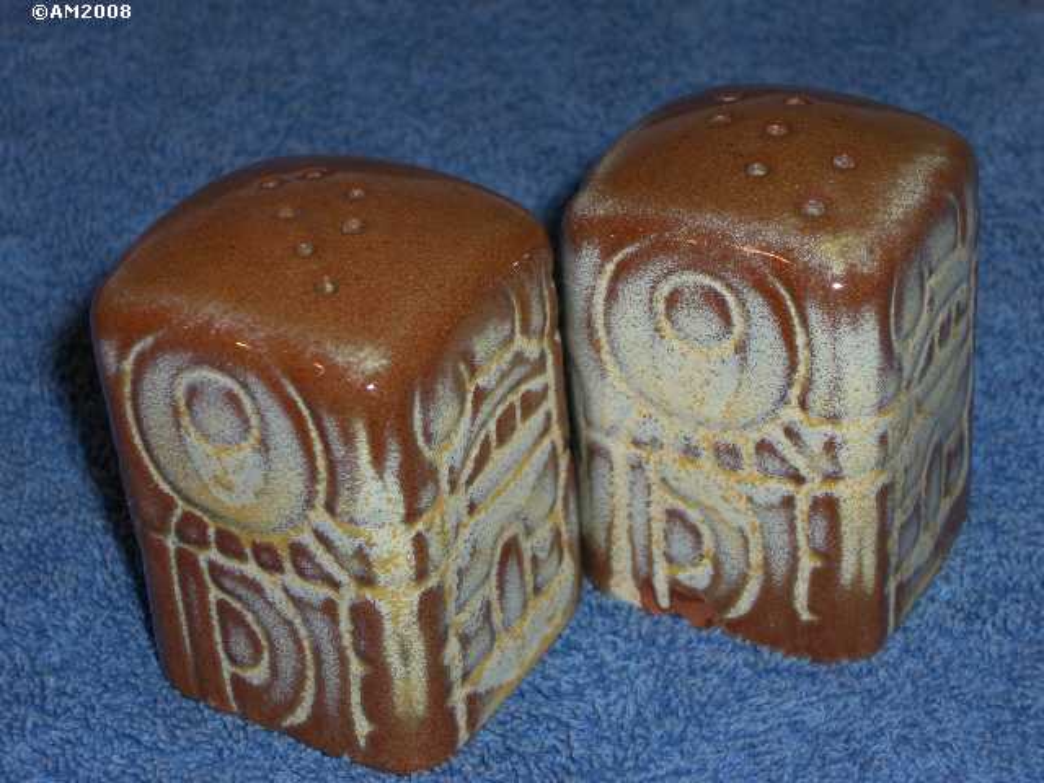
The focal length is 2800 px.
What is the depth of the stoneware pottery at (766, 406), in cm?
43.3
